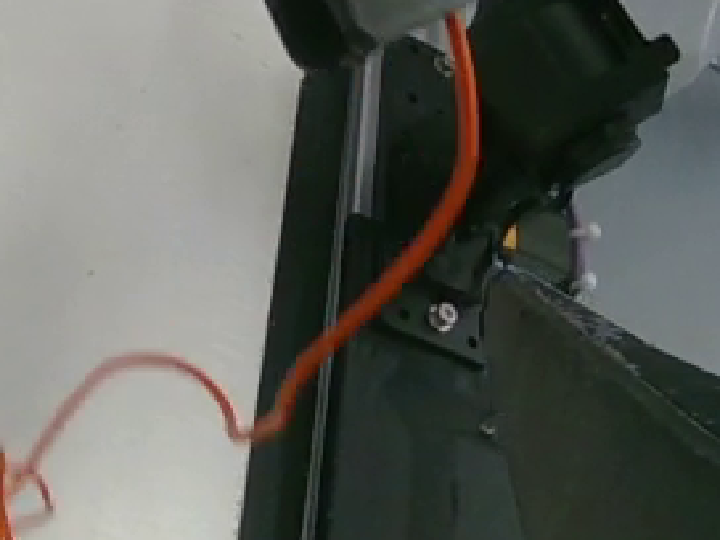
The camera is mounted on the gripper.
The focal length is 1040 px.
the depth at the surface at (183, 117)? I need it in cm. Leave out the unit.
49.1
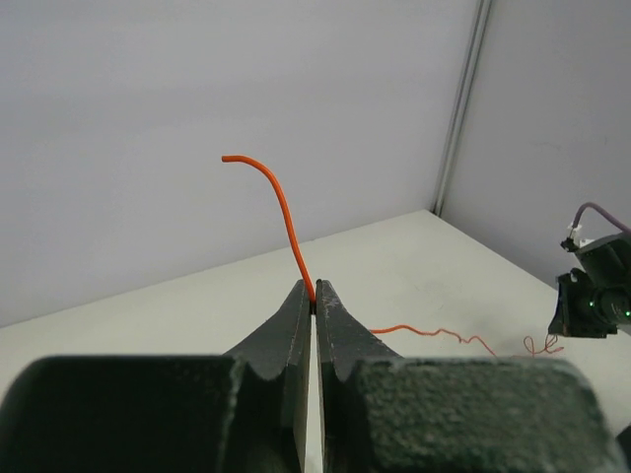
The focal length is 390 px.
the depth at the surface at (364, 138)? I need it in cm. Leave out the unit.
95.3
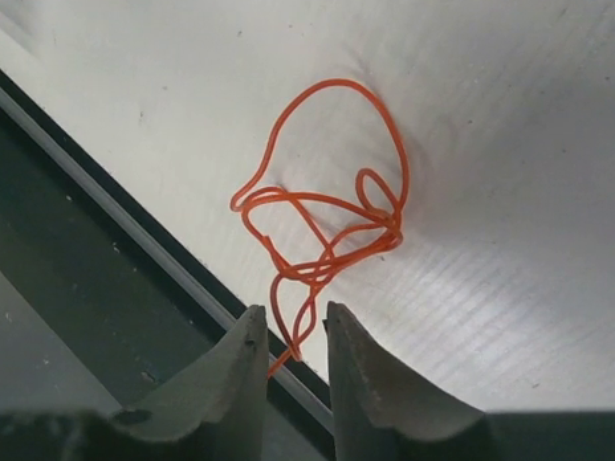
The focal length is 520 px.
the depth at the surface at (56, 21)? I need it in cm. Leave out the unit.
22.0
